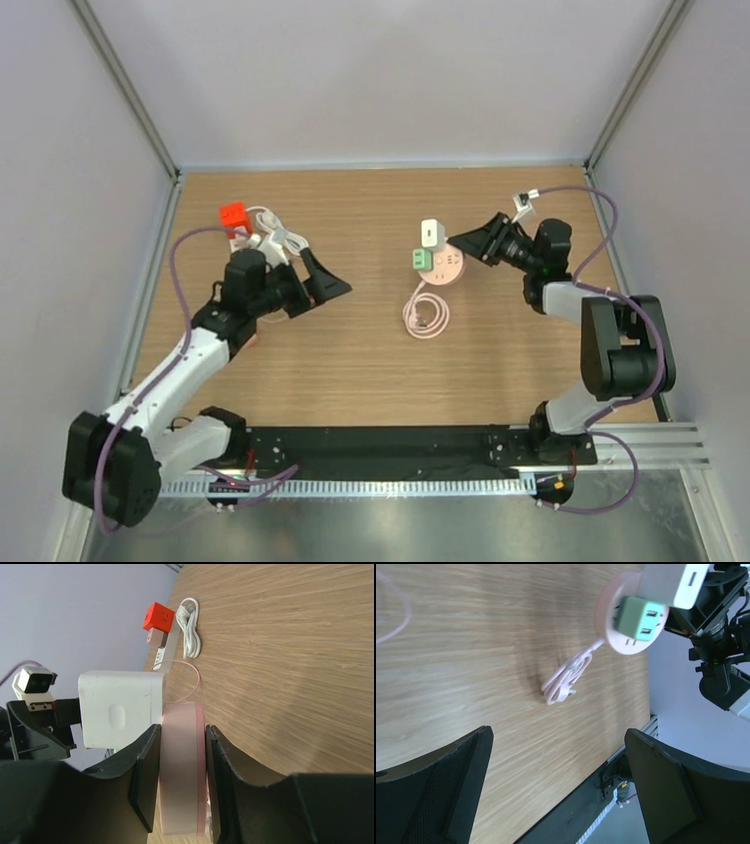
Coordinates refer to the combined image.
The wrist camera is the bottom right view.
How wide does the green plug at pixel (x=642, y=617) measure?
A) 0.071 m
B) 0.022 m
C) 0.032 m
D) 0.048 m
D) 0.048 m
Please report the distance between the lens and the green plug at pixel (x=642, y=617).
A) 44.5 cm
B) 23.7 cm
B) 23.7 cm
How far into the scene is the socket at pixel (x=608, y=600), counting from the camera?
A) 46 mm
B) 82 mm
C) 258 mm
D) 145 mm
C) 258 mm
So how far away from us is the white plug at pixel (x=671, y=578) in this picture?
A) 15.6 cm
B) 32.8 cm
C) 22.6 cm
C) 22.6 cm
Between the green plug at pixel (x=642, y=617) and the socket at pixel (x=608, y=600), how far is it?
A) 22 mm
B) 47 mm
B) 47 mm
